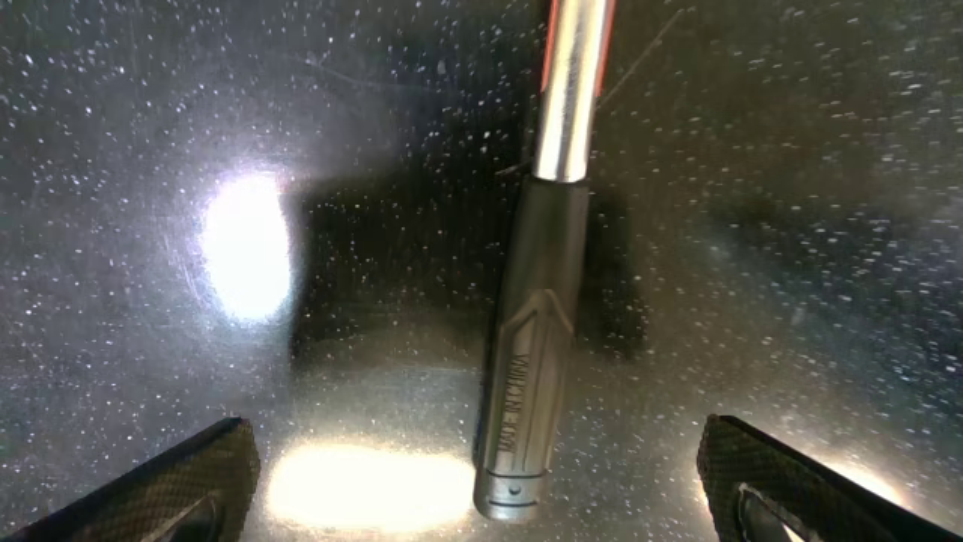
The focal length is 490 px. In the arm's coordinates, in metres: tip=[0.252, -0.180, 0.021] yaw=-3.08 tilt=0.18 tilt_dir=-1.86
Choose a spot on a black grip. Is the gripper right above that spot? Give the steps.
Black grip: pixel (527, 378)
Spot straight below the gripper: (478, 410)
Gap right in the image ≈ 0.010 m
Gap up in the image ≈ 0.009 m
Image right, in the arm's axes = (cos(yaw), sin(yaw)) = (cos(-3.08), sin(-3.08)) = (-0.998, -0.062)
Image up, in the arm's axes = (-sin(yaw), cos(yaw)) = (0.062, -0.998)
Move = gap right * image right + gap up * image up = 0.010 * (-0.998, -0.062) + 0.009 * (0.062, -0.998) = (-0.009, -0.010) m
Goal = tip + move = (0.252, -0.180) + (-0.009, -0.010) = (0.243, -0.190) m
Distance to move = sqrt((-0.009)^2 + (-0.010)^2) = 0.013 m
Lined up (within 0.02 m)? 0.013 < 0.02, so yes
